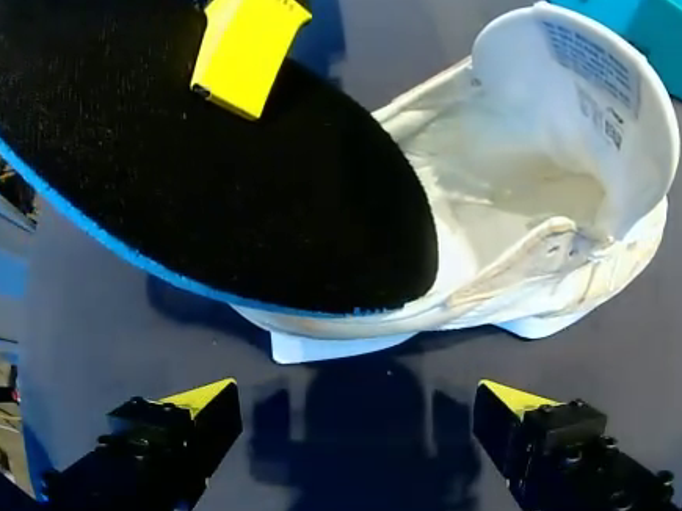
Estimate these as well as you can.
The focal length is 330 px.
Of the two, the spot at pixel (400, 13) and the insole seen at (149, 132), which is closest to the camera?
insole seen at (149, 132)
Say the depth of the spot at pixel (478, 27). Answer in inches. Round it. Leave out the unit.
11
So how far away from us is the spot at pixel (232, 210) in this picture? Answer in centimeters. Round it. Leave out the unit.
7
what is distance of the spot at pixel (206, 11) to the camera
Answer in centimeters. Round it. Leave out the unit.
7
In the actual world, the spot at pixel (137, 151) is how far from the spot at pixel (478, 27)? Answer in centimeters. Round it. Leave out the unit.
37
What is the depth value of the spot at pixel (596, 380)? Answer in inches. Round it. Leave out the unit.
6
